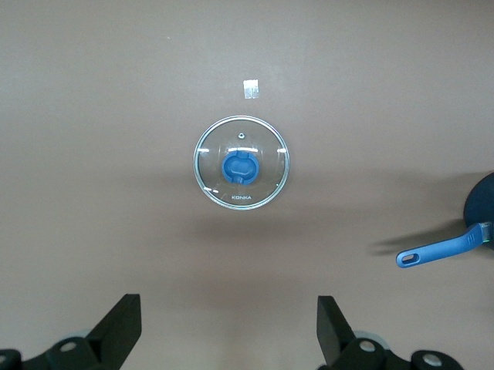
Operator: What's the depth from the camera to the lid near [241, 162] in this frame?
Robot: 48.7 cm
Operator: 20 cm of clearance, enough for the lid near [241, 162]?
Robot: yes
